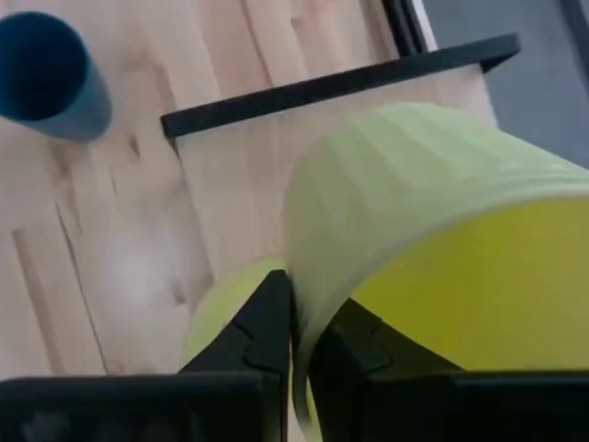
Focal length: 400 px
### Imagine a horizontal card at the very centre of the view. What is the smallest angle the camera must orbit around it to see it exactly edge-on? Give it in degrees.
~80 deg.

